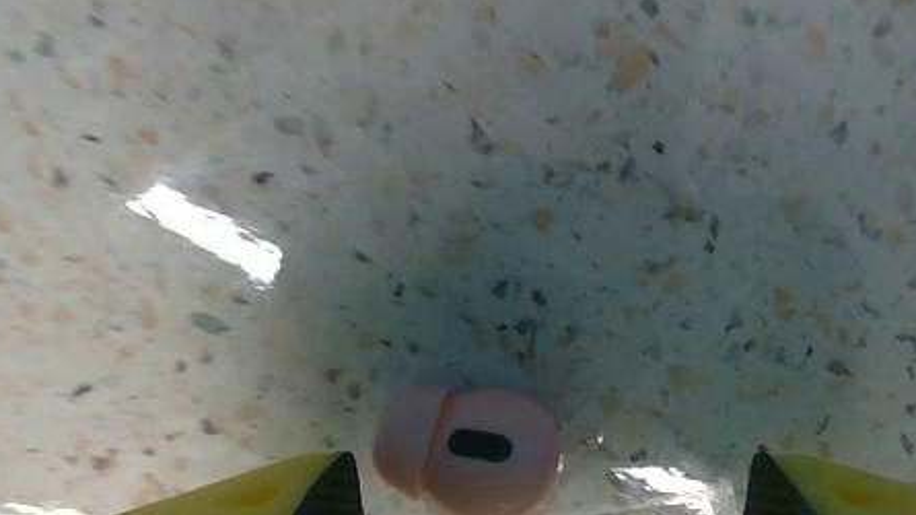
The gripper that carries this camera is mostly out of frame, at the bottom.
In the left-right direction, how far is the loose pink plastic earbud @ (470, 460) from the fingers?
9 mm to the left.
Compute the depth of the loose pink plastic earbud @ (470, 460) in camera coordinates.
88 mm.
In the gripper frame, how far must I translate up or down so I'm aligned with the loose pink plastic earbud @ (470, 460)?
7 mm up.
